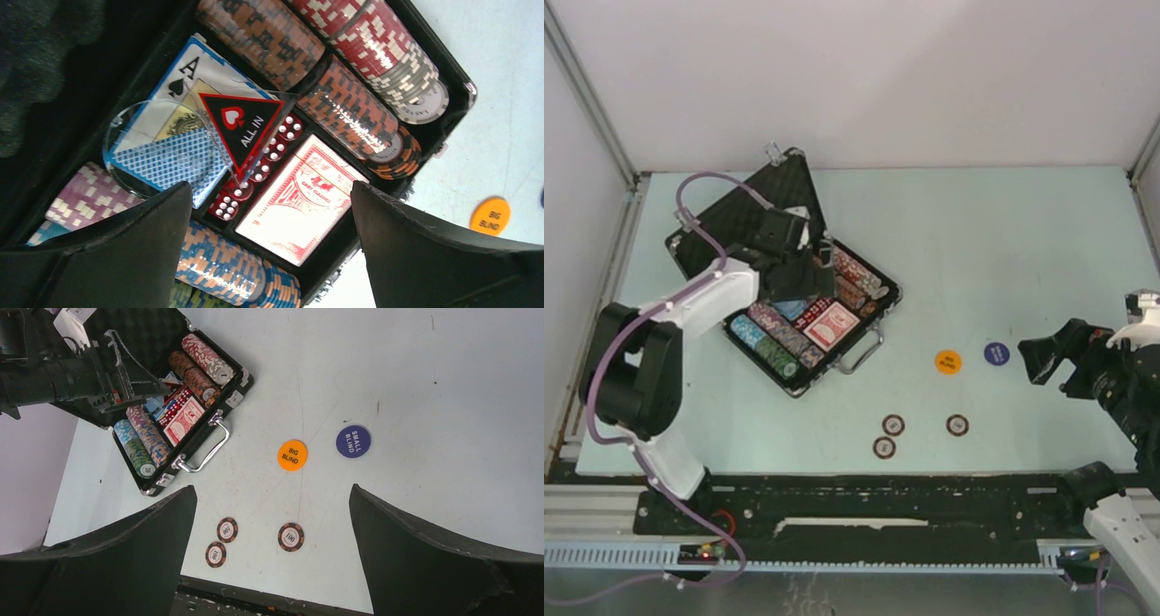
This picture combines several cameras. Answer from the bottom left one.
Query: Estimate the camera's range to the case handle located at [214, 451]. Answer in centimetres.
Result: Somewhere near 49.5 cm.
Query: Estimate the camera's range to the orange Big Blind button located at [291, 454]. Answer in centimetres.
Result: Somewhere near 42.9 cm.
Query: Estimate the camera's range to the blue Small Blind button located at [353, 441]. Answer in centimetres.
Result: Somewhere near 39.0 cm.
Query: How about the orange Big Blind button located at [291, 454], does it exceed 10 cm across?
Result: no
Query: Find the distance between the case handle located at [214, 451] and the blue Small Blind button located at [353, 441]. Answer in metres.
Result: About 0.242 m.
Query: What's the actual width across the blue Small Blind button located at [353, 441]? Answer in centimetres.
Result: I'd estimate 4.8 cm.
